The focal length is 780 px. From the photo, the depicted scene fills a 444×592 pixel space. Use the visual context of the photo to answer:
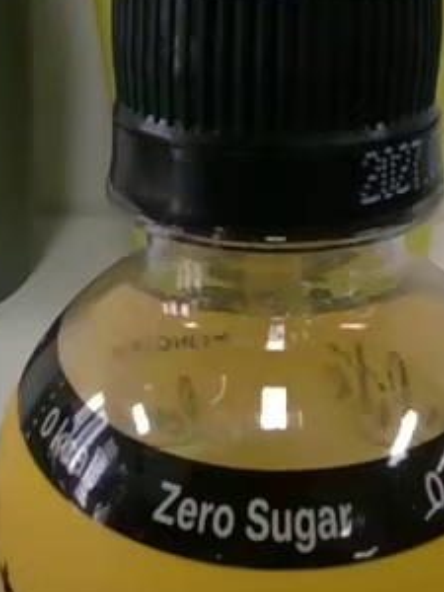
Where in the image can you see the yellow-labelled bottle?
(273,490)

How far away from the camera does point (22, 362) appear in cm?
38.7

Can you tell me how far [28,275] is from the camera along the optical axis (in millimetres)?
463

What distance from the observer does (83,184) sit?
0.513 meters

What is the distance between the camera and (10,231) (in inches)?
16.92

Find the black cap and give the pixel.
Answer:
(273, 85)

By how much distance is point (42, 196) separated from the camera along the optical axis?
520 mm

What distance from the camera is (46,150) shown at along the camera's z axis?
0.500m

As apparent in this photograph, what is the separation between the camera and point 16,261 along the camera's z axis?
1.457 ft

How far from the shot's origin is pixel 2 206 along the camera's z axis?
41.5 centimetres
